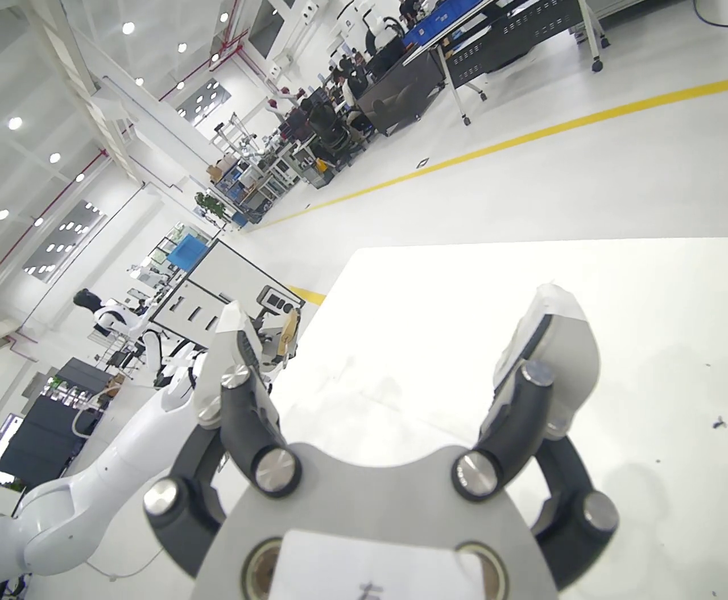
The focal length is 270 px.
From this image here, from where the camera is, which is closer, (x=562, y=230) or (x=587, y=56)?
(x=562, y=230)

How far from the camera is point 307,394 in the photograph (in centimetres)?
58.7

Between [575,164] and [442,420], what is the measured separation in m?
1.607

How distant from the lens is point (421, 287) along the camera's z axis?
21.28 inches

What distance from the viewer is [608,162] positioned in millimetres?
1262

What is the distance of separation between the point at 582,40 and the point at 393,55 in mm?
2259

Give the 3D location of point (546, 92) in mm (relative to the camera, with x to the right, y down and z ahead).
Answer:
(1230, -1450, 1944)

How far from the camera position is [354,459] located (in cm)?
41.5

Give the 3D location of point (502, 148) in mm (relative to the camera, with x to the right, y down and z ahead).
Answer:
(878, -999, 1913)

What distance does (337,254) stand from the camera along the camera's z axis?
2.703 m

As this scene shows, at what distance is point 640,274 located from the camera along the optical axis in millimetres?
309

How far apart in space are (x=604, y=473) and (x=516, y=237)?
1.324 metres

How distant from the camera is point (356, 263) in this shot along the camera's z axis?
2.529 ft

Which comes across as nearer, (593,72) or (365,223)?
(593,72)

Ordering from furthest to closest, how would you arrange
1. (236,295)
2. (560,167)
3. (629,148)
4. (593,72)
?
(236,295) → (593,72) → (560,167) → (629,148)

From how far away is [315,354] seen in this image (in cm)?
65.3

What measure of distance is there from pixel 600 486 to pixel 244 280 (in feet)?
8.633
